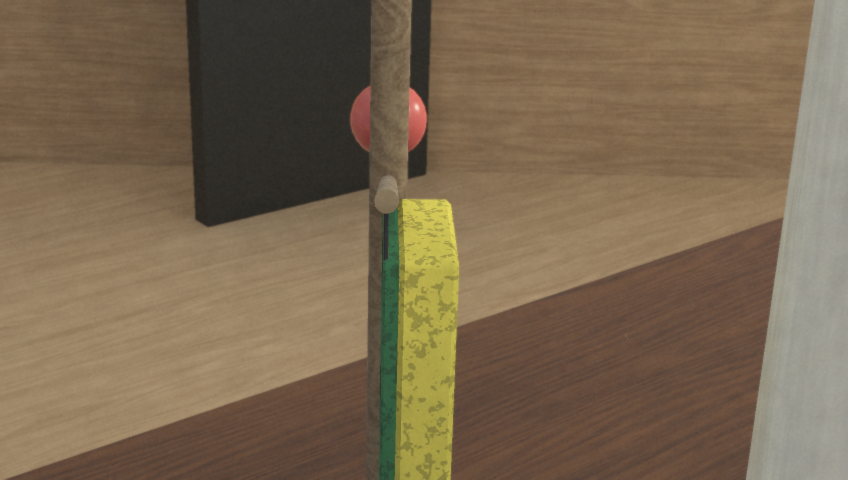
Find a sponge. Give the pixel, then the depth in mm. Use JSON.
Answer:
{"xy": [418, 342], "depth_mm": 479}

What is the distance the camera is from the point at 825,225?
24.6 cm

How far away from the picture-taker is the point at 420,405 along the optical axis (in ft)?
1.604

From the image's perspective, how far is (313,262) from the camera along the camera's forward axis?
2773 millimetres

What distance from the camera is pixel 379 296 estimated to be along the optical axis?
644 millimetres

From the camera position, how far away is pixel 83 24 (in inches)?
125.43

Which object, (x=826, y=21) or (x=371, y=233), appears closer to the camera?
(x=826, y=21)

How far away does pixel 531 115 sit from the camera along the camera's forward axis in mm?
3292

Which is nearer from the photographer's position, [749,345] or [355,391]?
[355,391]

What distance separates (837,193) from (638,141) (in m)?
3.147

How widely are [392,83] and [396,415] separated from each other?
7.04 inches

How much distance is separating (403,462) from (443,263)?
8.5cm

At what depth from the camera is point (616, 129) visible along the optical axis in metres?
3.310

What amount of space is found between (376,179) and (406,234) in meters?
0.135

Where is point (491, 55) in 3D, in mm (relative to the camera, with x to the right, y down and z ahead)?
(170, -466, 3230)

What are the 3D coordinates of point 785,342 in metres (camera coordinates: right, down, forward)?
(0.103, 0.029, 0.366)

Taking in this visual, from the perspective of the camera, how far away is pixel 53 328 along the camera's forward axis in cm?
244.6

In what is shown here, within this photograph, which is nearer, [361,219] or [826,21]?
[826,21]
